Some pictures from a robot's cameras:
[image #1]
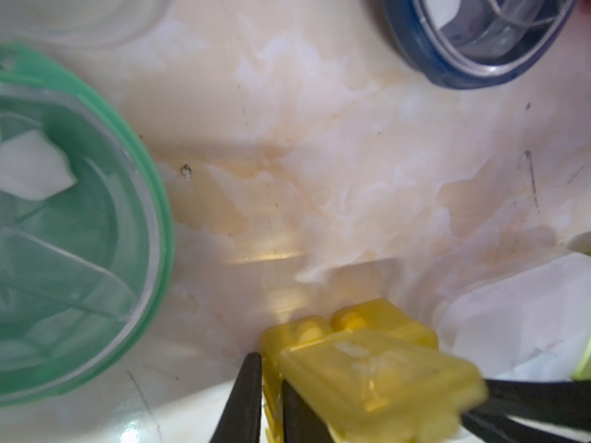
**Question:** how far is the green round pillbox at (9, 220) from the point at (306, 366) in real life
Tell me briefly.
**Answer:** About 7.9 centimeters, straight-line.

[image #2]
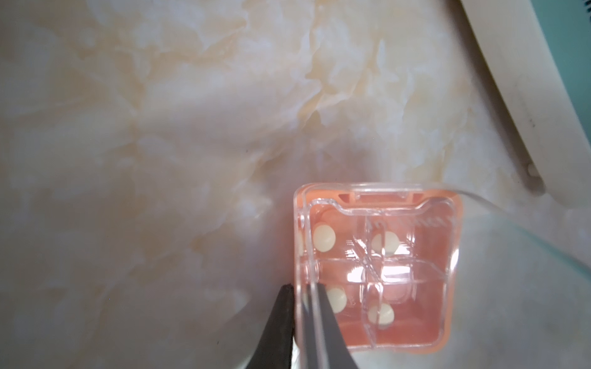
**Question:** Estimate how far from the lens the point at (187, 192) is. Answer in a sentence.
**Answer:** The depth is 8.7 centimeters.

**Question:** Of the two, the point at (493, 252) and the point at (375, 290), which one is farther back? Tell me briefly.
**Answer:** Farther: the point at (493, 252)

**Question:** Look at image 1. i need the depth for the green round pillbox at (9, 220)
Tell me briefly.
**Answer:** 5.1 centimeters, roughly.

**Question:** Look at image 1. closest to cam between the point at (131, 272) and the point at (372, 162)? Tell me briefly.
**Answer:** The point at (131, 272).

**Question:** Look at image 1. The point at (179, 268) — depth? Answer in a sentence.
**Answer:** It's about 7.7 centimeters away.

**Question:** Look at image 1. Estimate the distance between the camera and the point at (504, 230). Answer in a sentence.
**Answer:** The point at (504, 230) sits about 13.6 centimeters away.

